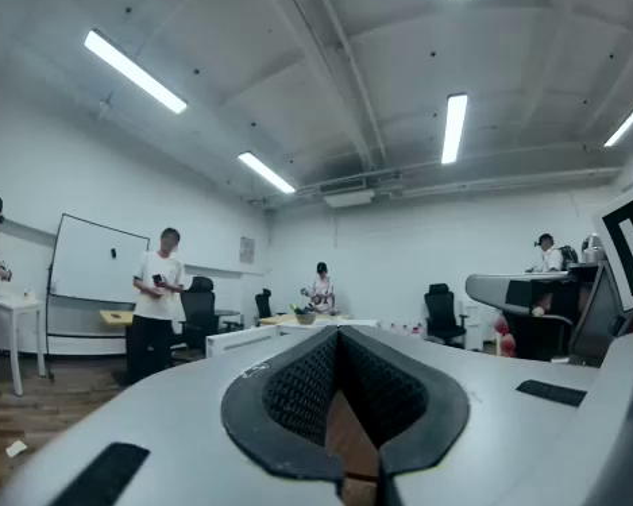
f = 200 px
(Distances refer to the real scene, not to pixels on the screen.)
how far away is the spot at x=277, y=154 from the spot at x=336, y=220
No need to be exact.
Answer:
1.8 m
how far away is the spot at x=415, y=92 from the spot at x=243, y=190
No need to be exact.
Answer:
3.4 m
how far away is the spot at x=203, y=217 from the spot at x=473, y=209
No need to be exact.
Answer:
5.0 m
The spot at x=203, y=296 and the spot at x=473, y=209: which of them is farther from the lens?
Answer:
The spot at x=473, y=209
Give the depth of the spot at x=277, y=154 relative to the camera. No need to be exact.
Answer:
3.3 m
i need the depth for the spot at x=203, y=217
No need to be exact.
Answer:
3.5 m
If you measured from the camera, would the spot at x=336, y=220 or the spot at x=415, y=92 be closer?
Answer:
The spot at x=415, y=92
